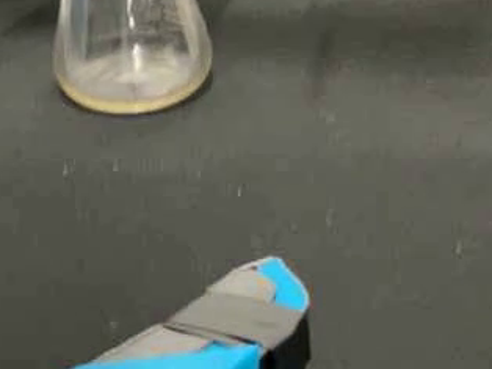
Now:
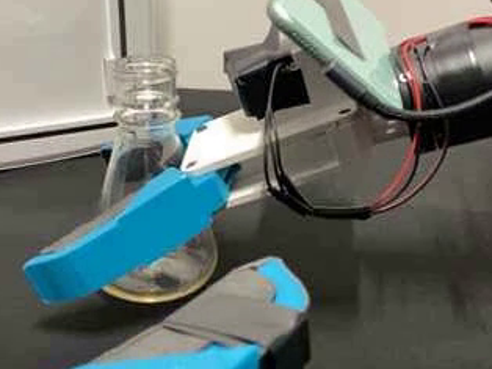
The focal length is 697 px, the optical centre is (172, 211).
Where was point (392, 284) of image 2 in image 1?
[420, 80]
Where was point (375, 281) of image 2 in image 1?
[399, 78]
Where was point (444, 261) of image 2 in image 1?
[481, 52]
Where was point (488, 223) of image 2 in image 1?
out of view
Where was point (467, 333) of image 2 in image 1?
out of view
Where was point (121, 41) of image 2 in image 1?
out of view
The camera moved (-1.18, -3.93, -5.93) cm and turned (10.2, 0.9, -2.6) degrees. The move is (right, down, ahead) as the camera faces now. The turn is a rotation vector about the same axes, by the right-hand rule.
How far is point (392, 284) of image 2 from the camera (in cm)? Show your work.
In image 1: (420, 80)
Lens distortion: small
With the camera's turn undone = (420, 80) rotated by (-10.2, -0.9, 2.6) degrees = (407, 217)
Parallax in y = 217 − 284 = -67 px
Pixels from centre = 217 − 211 = 6 px
Depth = (focal length × move down − pixels from centre × move ahead) / parallax = (697 × (-3.93) − 6 × (-5.93)) / (-67) = (-2739.21 − (-35.58)) / (-67) = -2703.63 / (-67) = 40.4 cm
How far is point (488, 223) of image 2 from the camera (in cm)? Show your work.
In image 1: out of view, so can't triangulate
Depth by eye ≈ 48.5 cm
